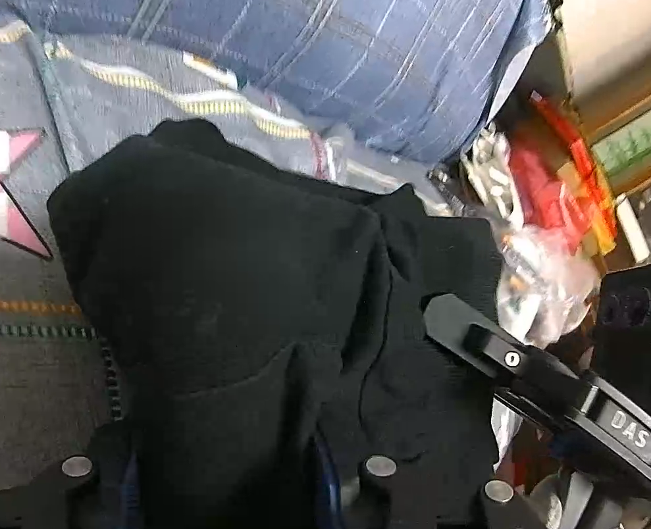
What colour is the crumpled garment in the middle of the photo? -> The crumpled garment is black.
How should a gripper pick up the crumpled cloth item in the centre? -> Pinch a raised fold and lift slowly.
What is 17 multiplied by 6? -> 17 multiplied by 6 is 102.
Could you estimate how far the spot near <249, 274> is from the camera? -> 10.9 cm
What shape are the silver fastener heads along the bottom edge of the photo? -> Round, like small discs.
How far off is point <158, 233> from whoever took this picture? -> 10.4 cm
